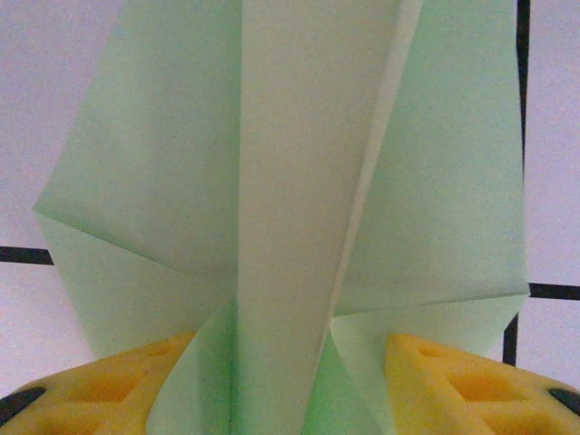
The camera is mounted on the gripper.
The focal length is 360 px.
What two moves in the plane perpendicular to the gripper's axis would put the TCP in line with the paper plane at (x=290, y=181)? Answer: Left: 0.1 cm / up: 4.1 cm.
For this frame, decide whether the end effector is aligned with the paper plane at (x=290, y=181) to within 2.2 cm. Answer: No.
